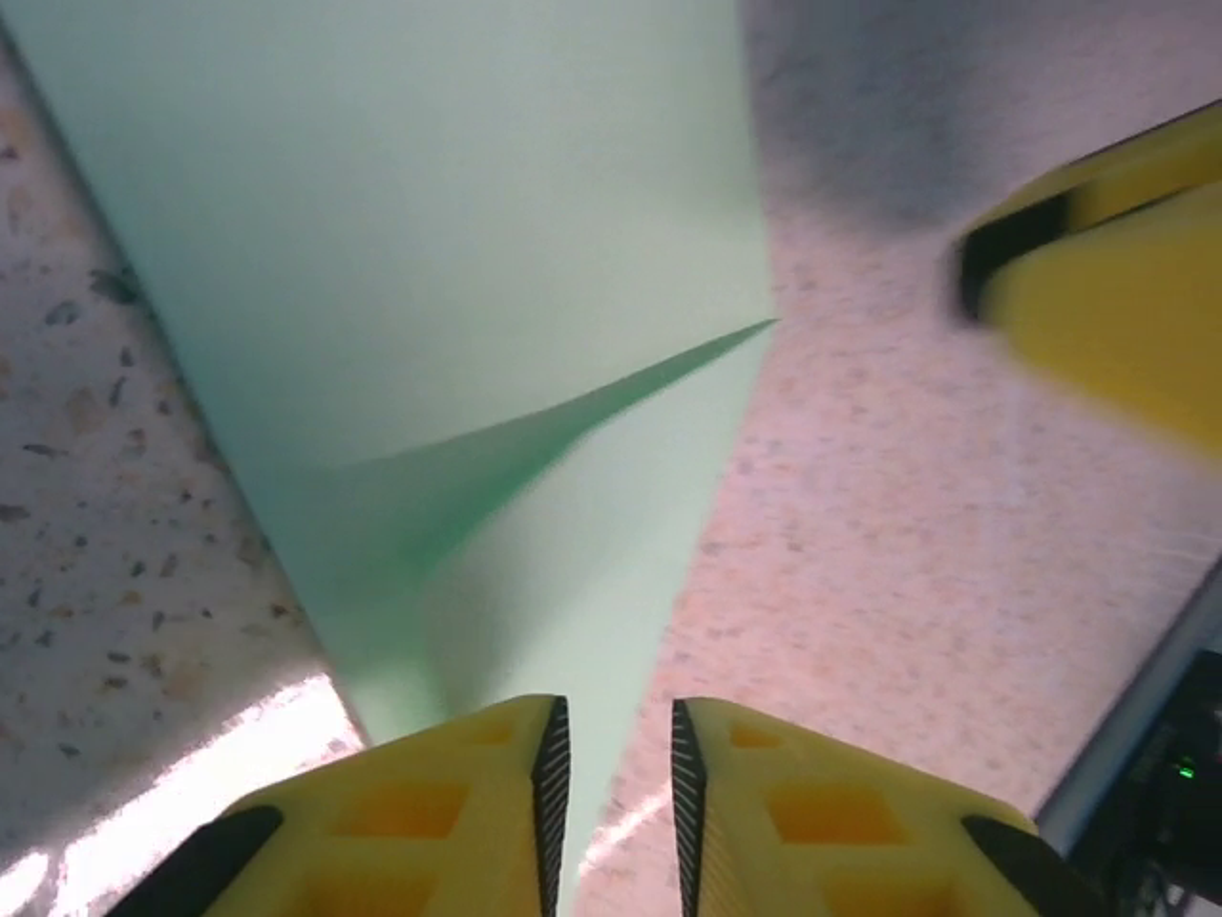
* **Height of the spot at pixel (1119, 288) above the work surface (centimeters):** 7.2
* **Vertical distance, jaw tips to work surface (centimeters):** 3.8
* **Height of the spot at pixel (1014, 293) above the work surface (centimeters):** 5.9
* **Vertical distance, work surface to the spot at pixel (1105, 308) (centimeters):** 7.0
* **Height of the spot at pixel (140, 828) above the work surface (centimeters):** 0.0
